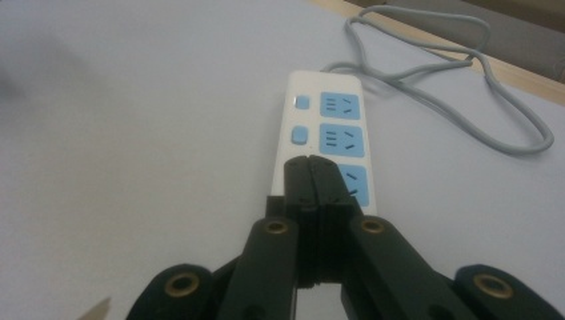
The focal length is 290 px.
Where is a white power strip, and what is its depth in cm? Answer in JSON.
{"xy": [324, 123], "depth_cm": 23.9}
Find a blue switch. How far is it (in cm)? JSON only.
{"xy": [299, 130], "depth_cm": 23.2}
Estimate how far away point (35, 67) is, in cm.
32.2
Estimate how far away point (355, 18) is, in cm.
41.5
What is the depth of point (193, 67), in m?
0.334
